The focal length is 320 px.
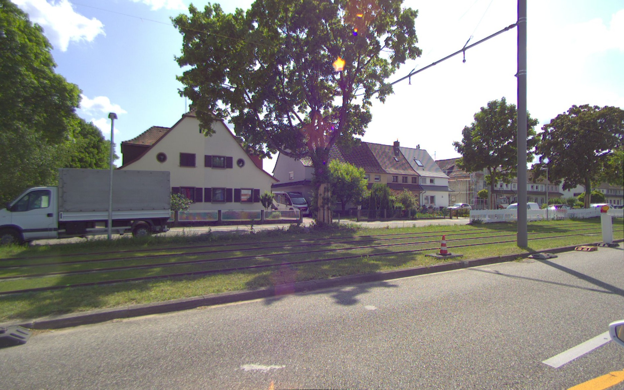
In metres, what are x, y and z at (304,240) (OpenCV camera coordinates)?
(-0.39, 1.64, 12.68)

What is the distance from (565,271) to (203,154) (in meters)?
26.1

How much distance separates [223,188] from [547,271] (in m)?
25.4

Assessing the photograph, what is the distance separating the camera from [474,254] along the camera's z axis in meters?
8.69

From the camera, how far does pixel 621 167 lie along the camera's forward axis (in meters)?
41.7

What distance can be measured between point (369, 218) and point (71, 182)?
22446mm

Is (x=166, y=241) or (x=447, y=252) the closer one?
(x=447, y=252)

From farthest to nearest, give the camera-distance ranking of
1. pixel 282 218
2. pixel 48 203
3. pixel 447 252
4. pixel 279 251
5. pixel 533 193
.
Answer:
pixel 533 193 → pixel 282 218 → pixel 48 203 → pixel 279 251 → pixel 447 252

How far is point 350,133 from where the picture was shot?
22.9m

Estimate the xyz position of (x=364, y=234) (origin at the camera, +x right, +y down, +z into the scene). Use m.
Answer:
(2.33, 1.67, 14.95)

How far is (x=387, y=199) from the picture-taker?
30.8m

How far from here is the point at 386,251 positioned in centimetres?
974

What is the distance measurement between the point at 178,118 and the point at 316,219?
16421 millimetres

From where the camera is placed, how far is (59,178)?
38.5ft

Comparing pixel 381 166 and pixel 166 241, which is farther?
pixel 381 166

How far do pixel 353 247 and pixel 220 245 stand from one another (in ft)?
15.0

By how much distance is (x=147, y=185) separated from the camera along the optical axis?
1320 centimetres

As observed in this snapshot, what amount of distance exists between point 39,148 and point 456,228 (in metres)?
23.7

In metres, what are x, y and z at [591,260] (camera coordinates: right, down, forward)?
(7.37, 1.63, 8.52)

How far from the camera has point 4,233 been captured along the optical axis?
11.0m

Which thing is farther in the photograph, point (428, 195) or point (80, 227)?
point (428, 195)

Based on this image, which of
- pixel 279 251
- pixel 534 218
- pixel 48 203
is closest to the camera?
pixel 279 251

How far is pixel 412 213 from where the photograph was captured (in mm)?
32787
